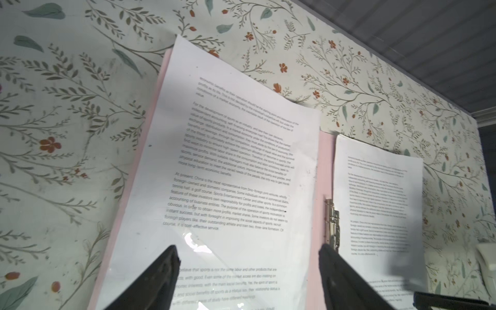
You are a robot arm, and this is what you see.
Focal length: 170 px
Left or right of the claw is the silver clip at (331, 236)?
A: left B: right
B
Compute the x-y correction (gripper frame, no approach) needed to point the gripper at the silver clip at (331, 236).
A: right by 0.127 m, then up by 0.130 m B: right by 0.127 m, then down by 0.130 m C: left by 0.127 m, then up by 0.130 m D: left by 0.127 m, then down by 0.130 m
B
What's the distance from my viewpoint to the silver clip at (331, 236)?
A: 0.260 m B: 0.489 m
A
